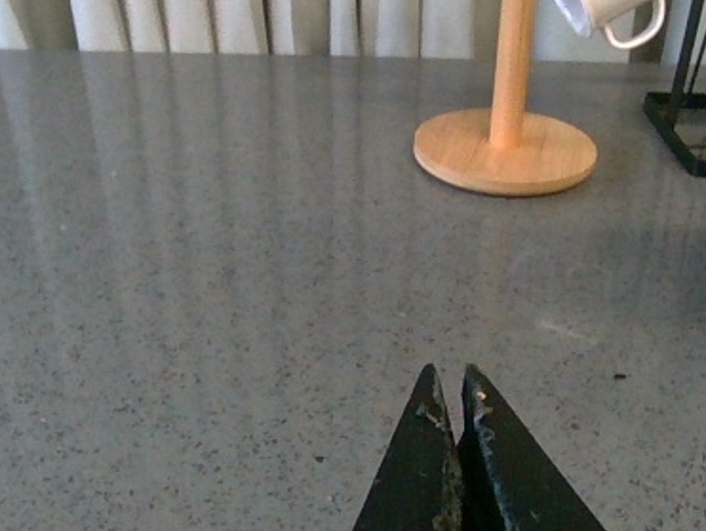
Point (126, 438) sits 12.0 in from the camera.
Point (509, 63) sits 19.2 in from the camera.
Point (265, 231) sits 17.6 in from the camera.
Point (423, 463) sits 3.1 in from the camera.
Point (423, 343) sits 14.1 in from the camera.
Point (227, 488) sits 11.2 in from the camera.
